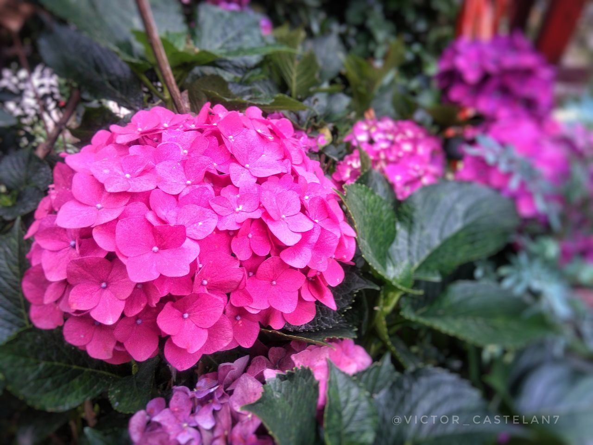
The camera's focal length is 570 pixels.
Does the dark green leaf at pixel (x=480, y=314) or the four-petaled pink flower at pixel (x=154, y=249) sit farther from the camera?
the dark green leaf
Report the longest visible dimension of the purple hydrangea cluster at pixel (x=497, y=76). (in inches)
5.6 in
How far is the purple hydrangea cluster at pixel (x=497, y=76) located from the broad green leaf at pixel (x=430, y=230)? (in inches)
14.8 in
I'm curious how long the four-petaled pink flower at pixel (x=154, y=249) is. (in inches)
1.5 in
